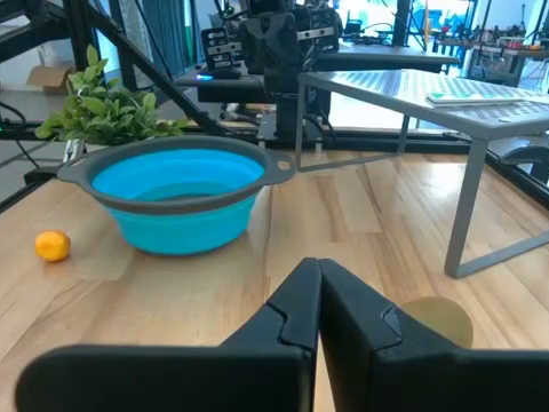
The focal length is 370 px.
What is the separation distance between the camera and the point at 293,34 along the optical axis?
1.580 feet

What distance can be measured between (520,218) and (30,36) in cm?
85.9

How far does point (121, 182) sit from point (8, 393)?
0.800 ft

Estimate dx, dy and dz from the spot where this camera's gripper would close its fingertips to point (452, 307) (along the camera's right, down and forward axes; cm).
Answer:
(11.3, 5.3, 15.1)

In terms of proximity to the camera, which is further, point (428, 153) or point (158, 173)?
point (428, 153)

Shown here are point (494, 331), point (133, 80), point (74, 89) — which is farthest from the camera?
point (133, 80)

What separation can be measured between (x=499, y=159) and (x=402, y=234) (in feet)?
1.083

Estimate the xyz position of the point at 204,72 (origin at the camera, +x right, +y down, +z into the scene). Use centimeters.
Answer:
(-19.8, -37.7, 106.1)

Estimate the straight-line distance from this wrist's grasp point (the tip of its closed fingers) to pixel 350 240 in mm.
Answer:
322

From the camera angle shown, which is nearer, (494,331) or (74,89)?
(494,331)

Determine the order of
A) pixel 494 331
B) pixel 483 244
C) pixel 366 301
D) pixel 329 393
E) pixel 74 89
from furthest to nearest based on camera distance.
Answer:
1. pixel 74 89
2. pixel 483 244
3. pixel 494 331
4. pixel 329 393
5. pixel 366 301

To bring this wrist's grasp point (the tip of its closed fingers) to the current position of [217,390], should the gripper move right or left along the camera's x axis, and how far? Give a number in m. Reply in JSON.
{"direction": "left", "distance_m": 0.020}

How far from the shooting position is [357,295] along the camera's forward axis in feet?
0.258

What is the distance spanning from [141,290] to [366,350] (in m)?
0.318

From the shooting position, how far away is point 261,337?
0.062 metres

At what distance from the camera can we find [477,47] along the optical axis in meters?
3.353

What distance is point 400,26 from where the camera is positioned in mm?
1394

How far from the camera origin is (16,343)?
28.6cm

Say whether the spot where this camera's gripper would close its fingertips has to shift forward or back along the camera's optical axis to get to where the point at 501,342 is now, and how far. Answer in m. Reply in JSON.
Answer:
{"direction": "forward", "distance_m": 0.180}

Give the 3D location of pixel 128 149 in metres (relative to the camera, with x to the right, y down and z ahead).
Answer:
(-0.175, -0.068, 0.454)

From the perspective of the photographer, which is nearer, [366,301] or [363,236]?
[366,301]

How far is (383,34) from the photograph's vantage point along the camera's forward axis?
1.450 metres

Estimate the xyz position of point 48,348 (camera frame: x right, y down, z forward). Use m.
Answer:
(-0.171, 0.108, 0.285)

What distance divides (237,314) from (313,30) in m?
0.383

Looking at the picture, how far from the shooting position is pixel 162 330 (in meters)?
0.301

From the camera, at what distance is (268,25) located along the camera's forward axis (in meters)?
0.482

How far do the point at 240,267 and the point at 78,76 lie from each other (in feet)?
1.040
